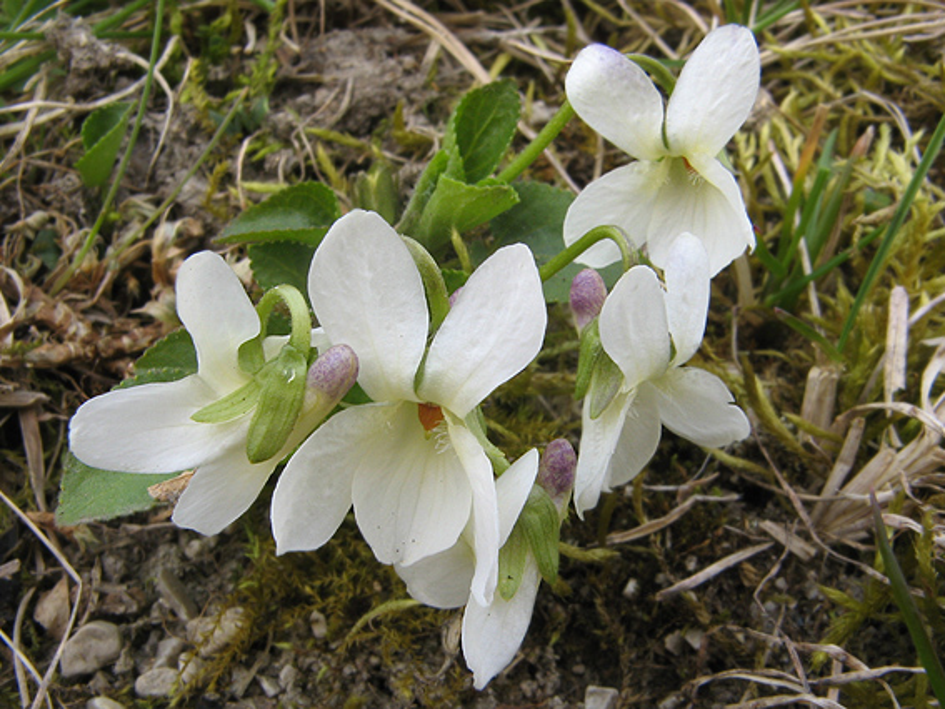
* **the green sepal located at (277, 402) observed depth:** 6.7 cm
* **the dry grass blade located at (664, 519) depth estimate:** 8.7 cm
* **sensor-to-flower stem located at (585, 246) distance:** 8.1 cm
